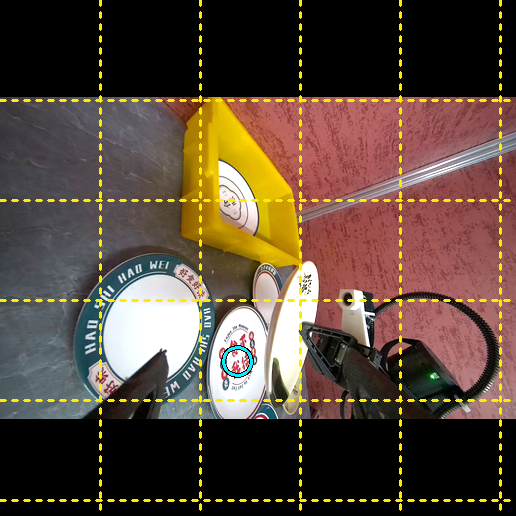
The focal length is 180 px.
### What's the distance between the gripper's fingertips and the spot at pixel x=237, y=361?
31.3 cm, roughly.

